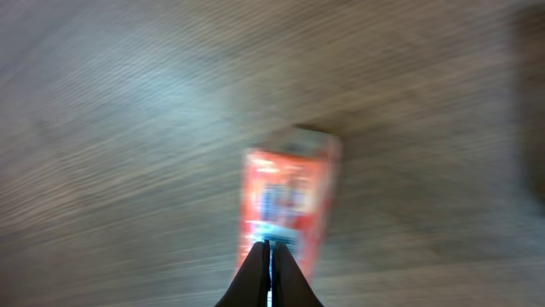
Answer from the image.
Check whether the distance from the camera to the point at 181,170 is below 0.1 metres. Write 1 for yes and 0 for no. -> 0
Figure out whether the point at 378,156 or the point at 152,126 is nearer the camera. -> point at 378,156
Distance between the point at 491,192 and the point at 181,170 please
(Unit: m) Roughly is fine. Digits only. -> 0.16
